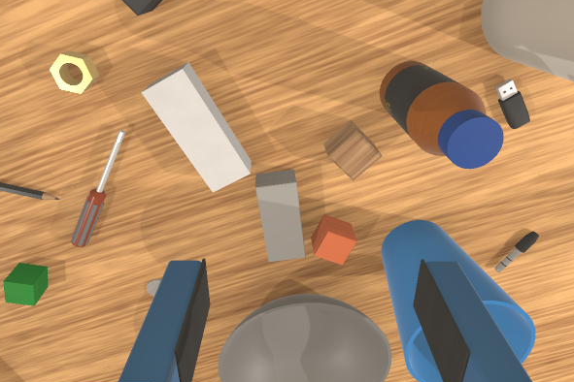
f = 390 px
(1) Determine whether the cup at (402, 285) is positioned to the right of the gripper in the frame.
Solution: yes
(2) Find the gripper displacement, left-right and up-down in the camera view, that aligns it with the bottle.
Solution: 3.0 in to the right / 1.6 in up
(3) Give the straight-line distance between the cube at (333, 239) and the tool tip.
Solution: 7.2 in
(4) I wonder which is closer to the gripper fingertips, the spot at pixel (230, 353) or the block at (280, 214).
Solution: the block at (280, 214)
